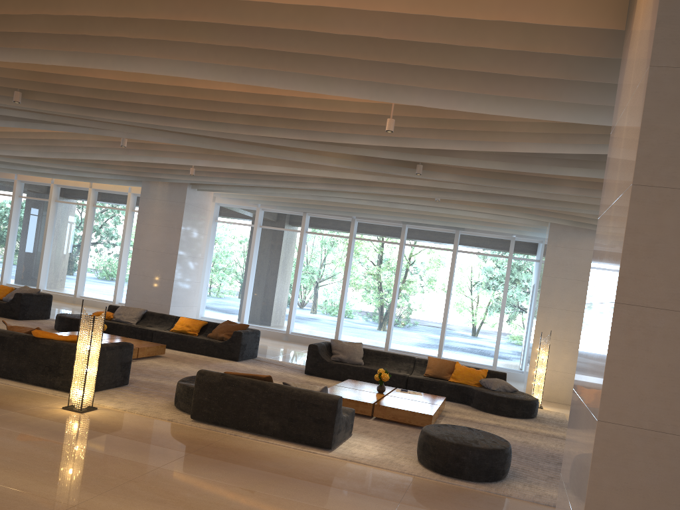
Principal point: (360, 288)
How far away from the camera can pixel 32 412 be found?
6.04 m

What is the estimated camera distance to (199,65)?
562 cm

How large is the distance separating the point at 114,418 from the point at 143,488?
200 centimetres

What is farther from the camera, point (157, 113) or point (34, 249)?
point (34, 249)

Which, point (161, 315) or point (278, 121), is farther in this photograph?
point (161, 315)

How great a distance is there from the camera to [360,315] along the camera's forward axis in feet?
51.4

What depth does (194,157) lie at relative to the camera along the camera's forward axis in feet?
34.6

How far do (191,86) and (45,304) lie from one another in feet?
27.0

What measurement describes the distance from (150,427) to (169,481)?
1.52m

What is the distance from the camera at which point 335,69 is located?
5259mm

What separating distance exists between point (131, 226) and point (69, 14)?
13090 millimetres

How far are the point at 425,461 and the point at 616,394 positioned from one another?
3238 mm

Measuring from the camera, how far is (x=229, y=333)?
1163 centimetres

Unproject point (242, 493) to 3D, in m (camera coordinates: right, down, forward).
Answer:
(-0.94, 1.63, 4.70)

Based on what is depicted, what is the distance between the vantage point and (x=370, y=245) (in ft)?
51.4

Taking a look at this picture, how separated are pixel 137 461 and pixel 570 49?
16.0 ft

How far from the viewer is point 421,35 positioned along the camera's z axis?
4.65 metres

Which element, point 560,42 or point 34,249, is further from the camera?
point 34,249

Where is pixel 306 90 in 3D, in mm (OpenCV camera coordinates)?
(-507, -1863, 5532)

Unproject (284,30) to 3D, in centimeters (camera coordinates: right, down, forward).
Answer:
(-65, -221, 504)

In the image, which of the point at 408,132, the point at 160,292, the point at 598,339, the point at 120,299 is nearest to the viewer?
the point at 598,339

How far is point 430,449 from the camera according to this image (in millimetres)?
5954

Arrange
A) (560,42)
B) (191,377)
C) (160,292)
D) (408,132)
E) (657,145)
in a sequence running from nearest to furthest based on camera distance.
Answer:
(657,145) → (560,42) → (408,132) → (191,377) → (160,292)
